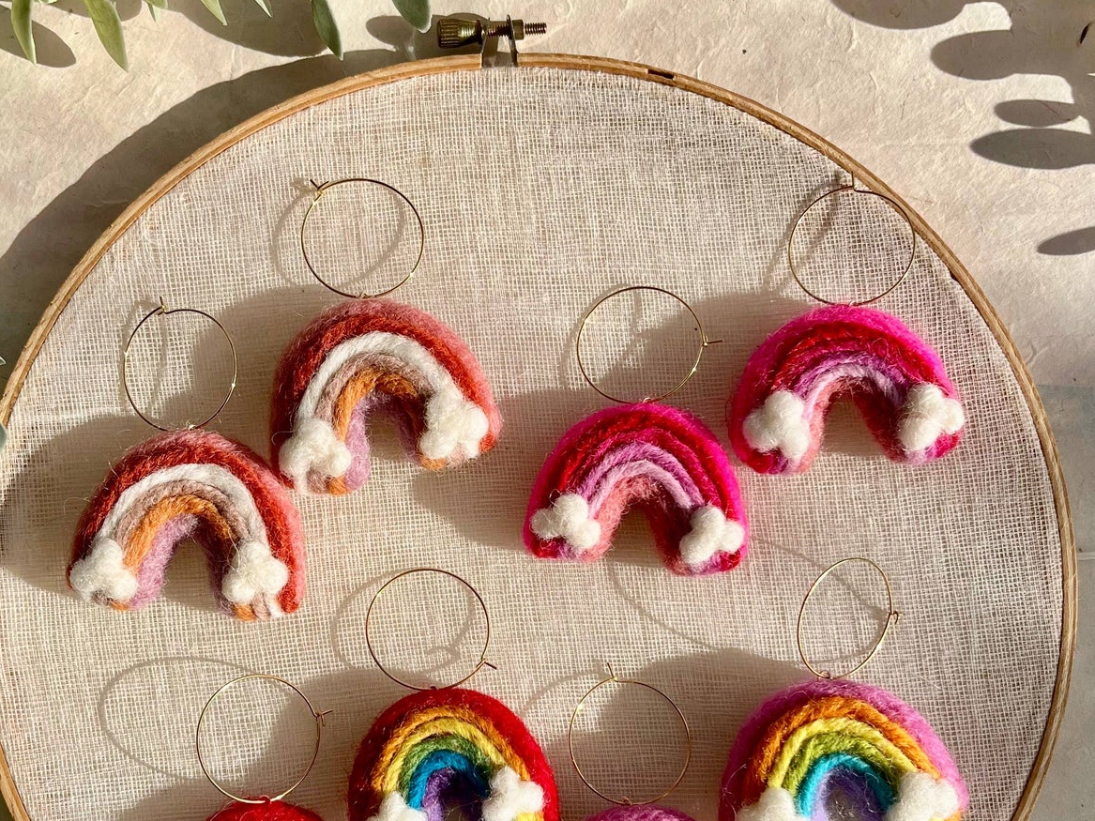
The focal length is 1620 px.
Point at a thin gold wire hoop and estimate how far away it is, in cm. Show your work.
Location: (640, 685)
Edge pixels: (605, 663), (655, 802)
Apparent size = √((655 − 605)² + (802 − 663)²) = 148 px
Actual size ≈ 2.7 cm
Depth = focal length × actual size / apparent size = 1620 × 2.7 / 148 = 29.6 cm
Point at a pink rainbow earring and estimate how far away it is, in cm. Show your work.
Location: (374, 380)
Edge pixels: (360, 486), (387, 185)
Apparent size = √((387 − 360)² + (486 − 185)²) = 302 px
Actual size ≈ 5.4 cm
Depth = focal length × actual size / apparent size = 1620 × 5.4 / 302 = 29.0 cm
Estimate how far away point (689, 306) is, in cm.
29.7
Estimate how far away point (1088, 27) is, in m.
0.303
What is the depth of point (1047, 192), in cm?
30.4
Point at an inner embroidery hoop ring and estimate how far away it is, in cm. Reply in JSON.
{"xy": [463, 80], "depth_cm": 29.3}
